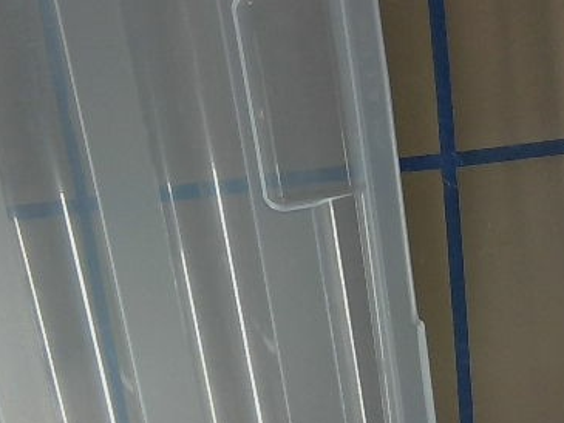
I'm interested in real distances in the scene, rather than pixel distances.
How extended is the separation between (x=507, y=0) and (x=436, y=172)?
0.375 feet

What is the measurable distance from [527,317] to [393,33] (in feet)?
0.695

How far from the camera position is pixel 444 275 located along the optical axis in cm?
48.4

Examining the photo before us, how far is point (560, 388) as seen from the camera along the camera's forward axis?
0.497m

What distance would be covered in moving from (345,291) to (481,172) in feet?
0.392

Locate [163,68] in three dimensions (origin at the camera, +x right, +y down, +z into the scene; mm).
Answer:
(-75, -90, 463)

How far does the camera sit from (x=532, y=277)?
484 millimetres

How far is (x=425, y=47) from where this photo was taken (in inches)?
18.14

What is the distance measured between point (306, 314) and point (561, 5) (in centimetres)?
25.4

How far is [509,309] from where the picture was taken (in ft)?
1.599

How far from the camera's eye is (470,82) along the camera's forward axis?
0.464 m

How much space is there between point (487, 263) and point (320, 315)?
0.392 feet

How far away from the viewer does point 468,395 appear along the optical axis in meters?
0.497

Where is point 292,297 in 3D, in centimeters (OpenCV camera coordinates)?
(0.7, 5.7, 47.3)

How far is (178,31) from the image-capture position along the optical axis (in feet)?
1.507

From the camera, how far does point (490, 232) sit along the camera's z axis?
1.572 ft

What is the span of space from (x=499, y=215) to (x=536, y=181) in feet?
0.106

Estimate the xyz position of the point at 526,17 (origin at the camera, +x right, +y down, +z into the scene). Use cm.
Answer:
(15.4, -12.2, 45.8)
